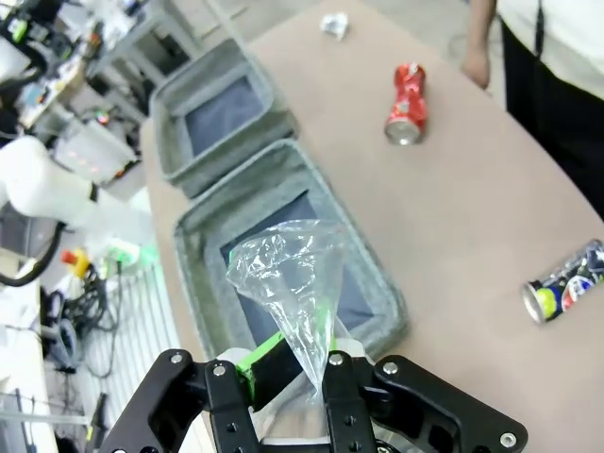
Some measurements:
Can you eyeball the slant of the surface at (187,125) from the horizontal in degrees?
5 deg
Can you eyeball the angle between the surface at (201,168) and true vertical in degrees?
0 deg
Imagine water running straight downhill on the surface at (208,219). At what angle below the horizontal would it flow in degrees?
84 deg
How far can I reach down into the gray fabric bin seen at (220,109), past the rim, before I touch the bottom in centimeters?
8.1 cm
